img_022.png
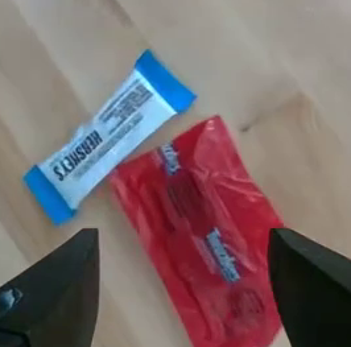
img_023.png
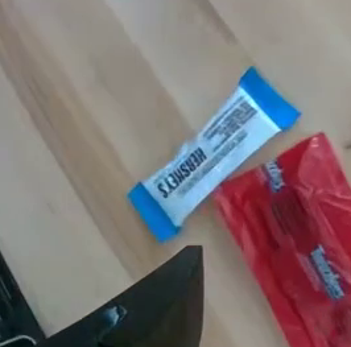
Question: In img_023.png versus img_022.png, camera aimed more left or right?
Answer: left

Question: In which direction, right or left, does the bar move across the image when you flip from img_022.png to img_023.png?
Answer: right

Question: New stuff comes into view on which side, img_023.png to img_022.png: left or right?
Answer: right

